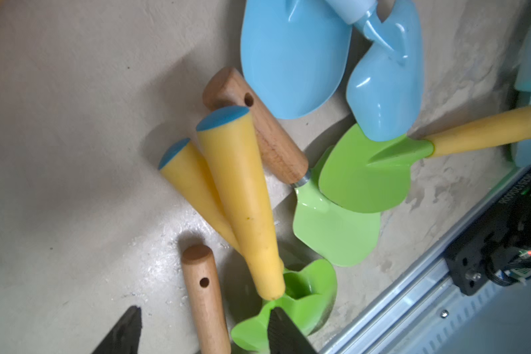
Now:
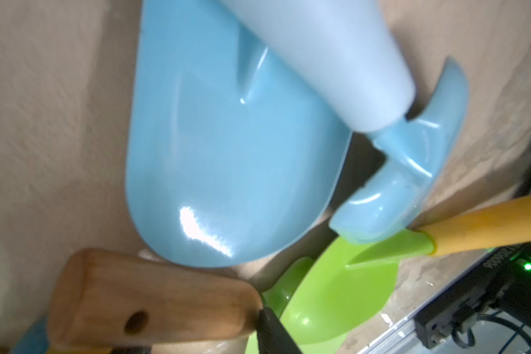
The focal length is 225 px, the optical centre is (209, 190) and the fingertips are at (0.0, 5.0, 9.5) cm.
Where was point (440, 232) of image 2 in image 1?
[436, 138]
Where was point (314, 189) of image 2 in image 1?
[328, 71]
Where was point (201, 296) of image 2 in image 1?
[273, 139]
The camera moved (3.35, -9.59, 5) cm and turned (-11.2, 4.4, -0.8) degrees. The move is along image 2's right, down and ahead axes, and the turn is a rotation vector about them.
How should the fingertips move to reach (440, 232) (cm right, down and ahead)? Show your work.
In image 1: (436, 138)
Lens distortion: small
With the camera's turn undone = (436, 138) rotated by (11.2, -4.4, 0.8) degrees = (417, 98)
Parallax in y = 98 − 232 = -134 px
Pixels from centre = 98 − 190 = -92 px
Depth = (focal length × move down − pixels from centre × move ahead) ÷ parallax = (225 × (-9.59) − (-92) × 5) ÷ (-134) = (-2157.75 − (-460)) ÷ (-134) = -1697.75 ÷ (-134) = 12.7 cm
Right of the camera ≈ 13.1 cm
Down from the camera ≈ 2.2 cm
From the fingertips = (right, down, depth) − fingertips = (13.1, 2.2, 12.7) − (0.0, 5.0, 9.5) = (13.1, -2.8, 3.2) cm
Would the fingertips close on that exact spot? no
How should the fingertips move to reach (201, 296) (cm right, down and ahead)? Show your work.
In image 1: (273, 139)
Lens distortion: small
With the camera's turn undone = (273, 139) rotated by (11.2, -4.4, 0.8) degrees = (259, 92)
Parallax in y = 92 − 296 = -204 px
Pixels from centre = 92 − 190 = -98 px
Depth = (focal length × move down − pixels from centre × move ahead) ÷ parallax = (225 × (-9.59) − (-98) × 5) ÷ (-204) = (-2157.75 − (-490)) ÷ (-204) = -1667.75 ÷ (-204) = 8.2 cm
Right of the camera ≈ -0.3 cm
Down from the camera ≈ 3.6 cm
From the fingertips = (right, down, depth) − fingertips = (-0.3, 3.6, 8.2) − (0.0, 5.0, 9.5) = (-0.3, -1.4, -1.3) cm
Would the fingertips close on that exact spot? no
